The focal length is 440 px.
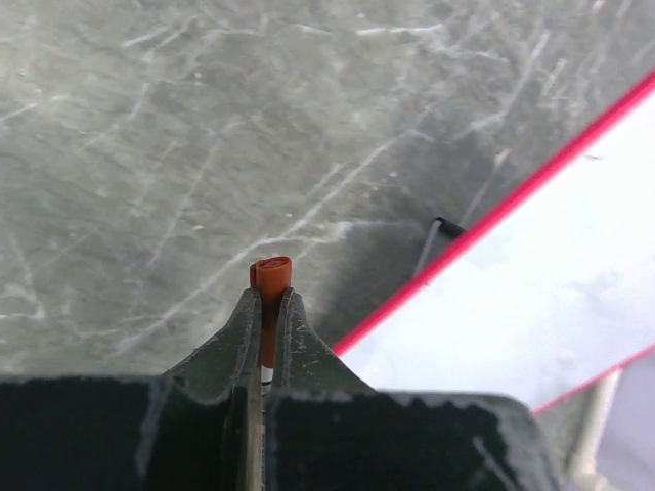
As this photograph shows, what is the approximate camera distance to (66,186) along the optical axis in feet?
0.677

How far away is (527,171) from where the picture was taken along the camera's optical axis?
0.451 metres

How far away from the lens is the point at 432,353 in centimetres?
31.6

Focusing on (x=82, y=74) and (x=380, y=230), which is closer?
(x=82, y=74)

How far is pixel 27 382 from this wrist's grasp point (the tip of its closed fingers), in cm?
11.6

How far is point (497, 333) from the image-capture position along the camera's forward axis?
1.062ft

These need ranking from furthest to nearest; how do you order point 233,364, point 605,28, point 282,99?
point 605,28 → point 282,99 → point 233,364

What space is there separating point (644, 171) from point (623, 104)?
2.19 inches

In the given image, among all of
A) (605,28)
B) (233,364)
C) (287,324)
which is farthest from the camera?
(605,28)

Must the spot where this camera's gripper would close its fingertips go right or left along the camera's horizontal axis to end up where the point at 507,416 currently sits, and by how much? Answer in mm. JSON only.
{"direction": "right", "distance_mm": 31}

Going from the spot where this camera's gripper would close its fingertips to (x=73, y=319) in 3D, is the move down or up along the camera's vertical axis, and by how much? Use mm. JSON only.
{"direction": "down", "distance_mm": 21}

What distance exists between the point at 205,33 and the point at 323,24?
79 millimetres

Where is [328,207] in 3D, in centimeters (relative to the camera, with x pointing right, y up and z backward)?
(0.0, 2.7, -30.9)

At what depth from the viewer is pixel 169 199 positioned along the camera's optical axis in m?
0.240

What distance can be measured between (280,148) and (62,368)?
0.578ft

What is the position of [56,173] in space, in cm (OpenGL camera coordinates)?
(-13.0, 3.5, -20.3)

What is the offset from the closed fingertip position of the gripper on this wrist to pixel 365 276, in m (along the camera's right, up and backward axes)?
(0.046, -0.006, -0.199)

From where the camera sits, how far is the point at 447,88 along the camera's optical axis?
0.354m

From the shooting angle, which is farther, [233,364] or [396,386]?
[396,386]

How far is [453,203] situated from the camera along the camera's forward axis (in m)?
0.392

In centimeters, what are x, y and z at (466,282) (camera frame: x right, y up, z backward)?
(7.9, -2.2, -26.1)

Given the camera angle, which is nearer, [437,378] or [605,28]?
[437,378]

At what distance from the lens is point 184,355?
268 millimetres

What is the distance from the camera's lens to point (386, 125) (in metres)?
0.323

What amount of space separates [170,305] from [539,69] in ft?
1.280

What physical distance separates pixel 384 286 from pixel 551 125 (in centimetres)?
25.4

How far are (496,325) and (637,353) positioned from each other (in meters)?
0.242
